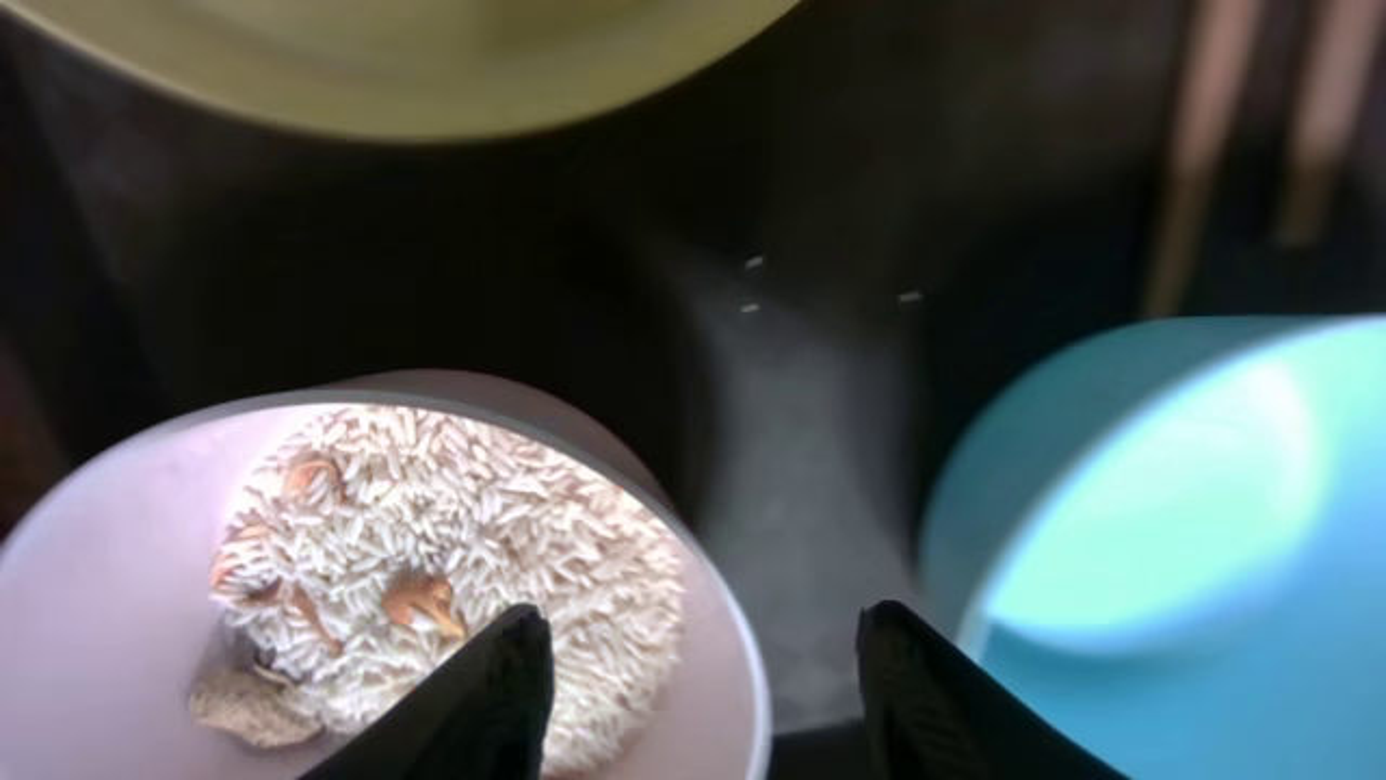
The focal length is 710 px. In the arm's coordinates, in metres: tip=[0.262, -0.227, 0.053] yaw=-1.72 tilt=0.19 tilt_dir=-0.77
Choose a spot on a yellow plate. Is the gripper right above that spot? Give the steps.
Yellow plate: pixel (369, 68)
Spot straight below the gripper: (665, 477)
Error right in the image ≈ -0.048 m
Error up in the image ≈ 0.076 m
Image right, in the arm's axes = (cos(yaw), sin(yaw)) = (cos(-1.72), sin(-1.72)) = (-0.149, -0.989)
Image up, in the arm's axes = (-sin(yaw), cos(yaw)) = (0.989, -0.149)
Move = error right × image right + error up × image up = -0.048 × (-0.149, -0.989) + 0.076 × (0.989, -0.149) = (0.082, 0.036) m
Target = tip + move = (0.262, -0.227) + (0.082, 0.036) = (0.344, -0.191) m
Length of the move = √(0.082² + 0.036²) = 0.090 m
Lined up (within 0.02 m)? 0.090 ≥ 0.02, so no
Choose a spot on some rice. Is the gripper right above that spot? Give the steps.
Rice: pixel (455, 501)
Spot straight below the gripper: (665, 477)
Error right in the image ≈ -0.041 m
Error up in the image ≈ -0.001 m
Image right, in the arm's axes = (cos(yaw), sin(yaw)) = (cos(-1.72), sin(-1.72)) = (-0.149, -0.989)
Image up, in the arm's axes = (-sin(yaw), cos(yaw)) = (0.989, -0.149)
Move = error right × image right + error up × image up = -0.041 × (-0.149, -0.989) + (-0.001) × (0.989, -0.149) = (0.005, 0.041) m
Target = tip + move = (0.262, -0.227) + (0.005, 0.041) = (0.267, -0.186) m
Length of the move = √(0.005² + 0.041²) = 0.041 m
Lined up (within 0.02 m)? 0.041 ≥ 0.02, so no
